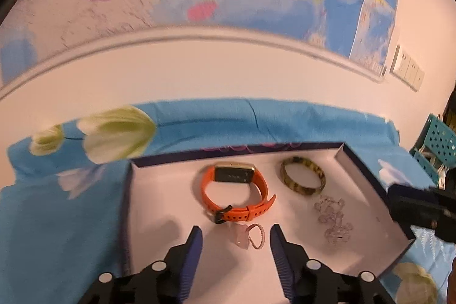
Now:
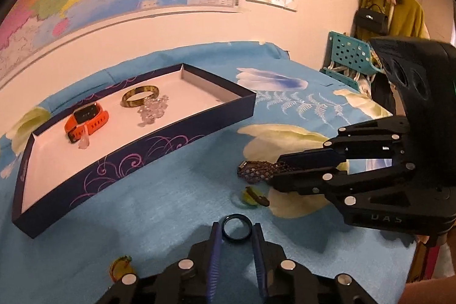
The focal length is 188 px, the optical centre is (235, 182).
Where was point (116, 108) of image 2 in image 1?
[275, 183]
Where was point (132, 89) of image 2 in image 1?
[291, 156]
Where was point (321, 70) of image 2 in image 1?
[412, 152]
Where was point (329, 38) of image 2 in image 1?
[427, 120]
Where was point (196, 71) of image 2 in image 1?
[360, 165]
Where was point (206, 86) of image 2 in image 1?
[367, 190]
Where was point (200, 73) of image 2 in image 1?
[365, 171]
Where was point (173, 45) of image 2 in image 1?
[322, 101]
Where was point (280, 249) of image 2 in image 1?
on the gripper
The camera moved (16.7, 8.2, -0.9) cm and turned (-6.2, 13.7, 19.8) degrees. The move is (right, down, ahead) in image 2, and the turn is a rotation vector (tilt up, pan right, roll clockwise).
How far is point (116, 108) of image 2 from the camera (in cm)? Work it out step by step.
Match in image 1: (275, 183)
Lens distortion: too large to triangulate
Depth ≈ 22.7 cm
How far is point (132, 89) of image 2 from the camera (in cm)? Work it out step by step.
Match in image 1: (291, 156)
Lens distortion: too large to triangulate
Depth ≈ 25.0 cm
